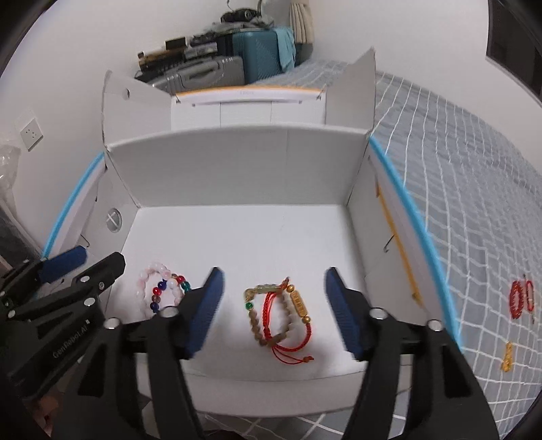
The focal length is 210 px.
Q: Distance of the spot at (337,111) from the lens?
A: Around 31.8 centimetres.
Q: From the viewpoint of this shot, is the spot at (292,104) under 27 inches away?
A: Yes.
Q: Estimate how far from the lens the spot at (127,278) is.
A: Around 21.4 centimetres.
